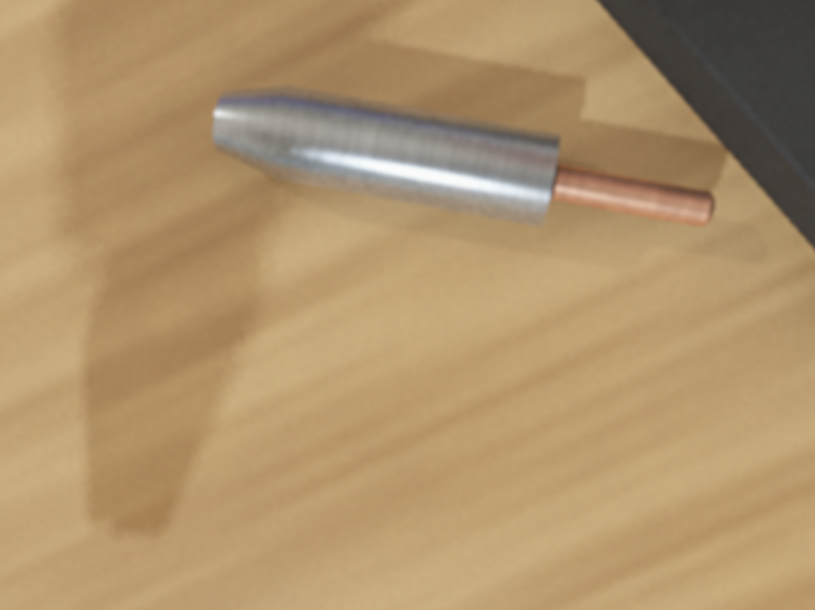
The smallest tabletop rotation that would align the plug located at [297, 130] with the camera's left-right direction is 10 degrees.
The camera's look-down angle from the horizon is 86 degrees.
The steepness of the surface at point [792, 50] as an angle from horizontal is 0 degrees.
